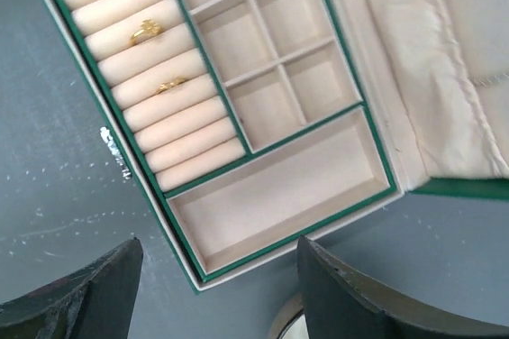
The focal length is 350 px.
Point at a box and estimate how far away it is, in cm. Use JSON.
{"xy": [265, 107], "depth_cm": 25.2}
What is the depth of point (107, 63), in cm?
21.9
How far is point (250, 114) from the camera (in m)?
0.25
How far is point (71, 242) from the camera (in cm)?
29.7
